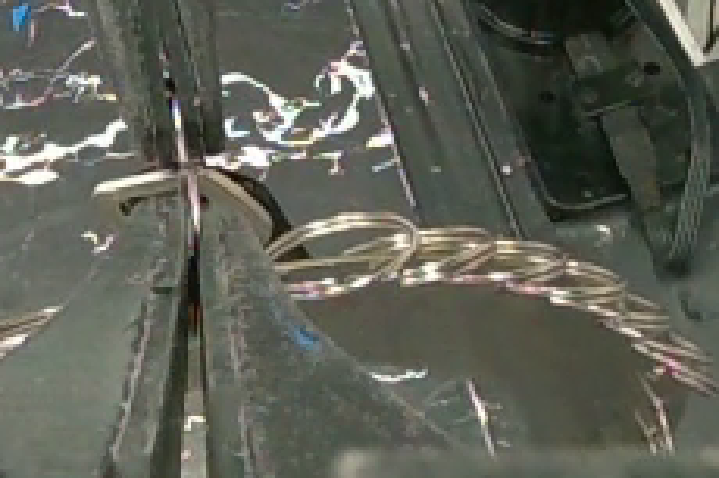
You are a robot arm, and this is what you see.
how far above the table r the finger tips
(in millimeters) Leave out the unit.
264
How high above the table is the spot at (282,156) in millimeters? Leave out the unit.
0
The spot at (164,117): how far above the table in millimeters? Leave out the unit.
264
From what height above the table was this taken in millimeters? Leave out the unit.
388
